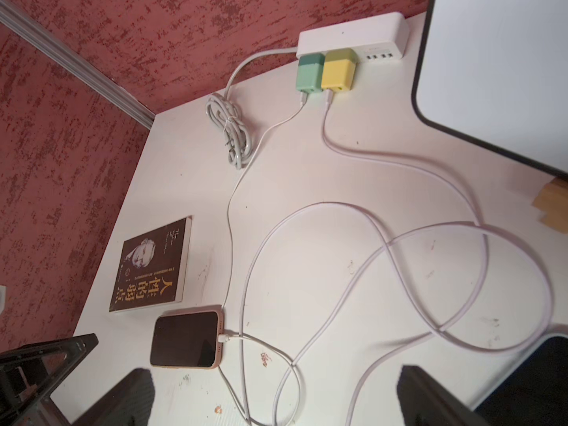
<question>Advance the TCP 400 millimeters along its approach direction: would it remain short of the phone @ (185, 346)? Answer yes or no.</question>
<answer>no</answer>
<question>Need to know: does aligning with the phone @ (185, 346) require a leftward move of the jaws? Answer yes or no.</question>
<answer>yes</answer>
